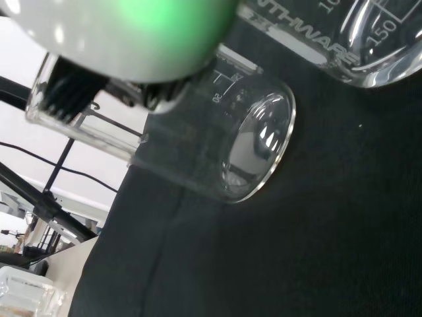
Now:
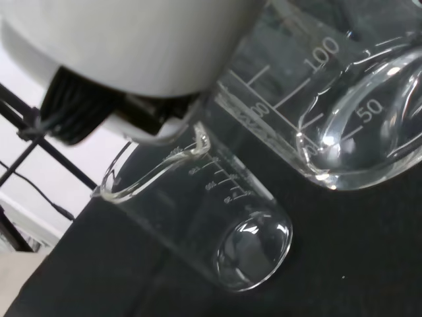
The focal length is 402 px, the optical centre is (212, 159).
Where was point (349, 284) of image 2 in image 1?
[367, 132]
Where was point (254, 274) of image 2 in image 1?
[259, 171]
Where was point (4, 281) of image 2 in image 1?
[74, 270]
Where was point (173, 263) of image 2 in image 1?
[188, 197]
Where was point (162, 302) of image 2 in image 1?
[180, 240]
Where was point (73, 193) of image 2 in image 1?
hidden
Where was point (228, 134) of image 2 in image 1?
[229, 42]
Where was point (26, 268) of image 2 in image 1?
[88, 252]
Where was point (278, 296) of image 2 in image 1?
[286, 185]
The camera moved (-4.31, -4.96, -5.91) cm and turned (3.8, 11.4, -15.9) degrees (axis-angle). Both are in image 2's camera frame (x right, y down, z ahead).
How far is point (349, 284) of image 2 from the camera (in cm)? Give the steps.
Match in image 1: (367, 132)
Lens distortion: small
Corrected for the turn = (367, 132) rotated by (-3.8, -11.4, 15.9) degrees = (279, 190)
Shift in y = 190 − 284 = -94 px
Pixels from centre = 190 − 159 = 31 px
Depth = (focal length × move down − pixels from centre × move ahead) ÷ shift = (402 × (-4.96) − 31 × (-5.91)) ÷ (-94) = (-1993.92 − (-183.21)) ÷ (-94) = -1810.71 ÷ (-94) = 19.3 cm
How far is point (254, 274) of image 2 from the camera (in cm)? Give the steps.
Match in image 1: (259, 171)
Lens distortion: small
Corrected for the turn = (259, 171) rotated by (-3.8, -11.4, 15.9) degrees = (171, 199)
Shift in x = 171 − 254 = -83 px
Pixels from centre = 171 − 212 = -41 px
Depth = (focal length × move right − pixels from centre × move ahead) ÷ shift = (402 × (-4.31) − (-41) × (-5.91)) ÷ (-83) = (-1732.62 − 242.31) ÷ (-83) = -1974.93 ÷ (-83) = 23.8 cm
